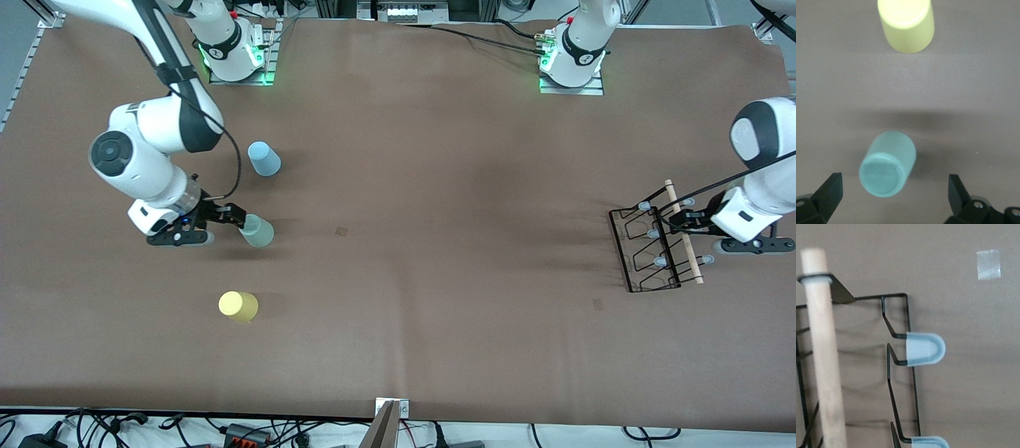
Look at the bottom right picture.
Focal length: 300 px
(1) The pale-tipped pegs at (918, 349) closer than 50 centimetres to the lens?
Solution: yes
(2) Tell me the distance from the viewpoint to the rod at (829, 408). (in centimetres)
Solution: About 15.6 centimetres.
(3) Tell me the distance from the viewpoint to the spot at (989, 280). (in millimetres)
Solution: It's about 340 millimetres away.
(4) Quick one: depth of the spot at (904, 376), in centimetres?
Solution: 33.6 centimetres.
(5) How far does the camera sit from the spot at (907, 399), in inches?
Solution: The depth is 13.3 inches.
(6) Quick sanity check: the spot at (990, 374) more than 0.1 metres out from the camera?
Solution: yes
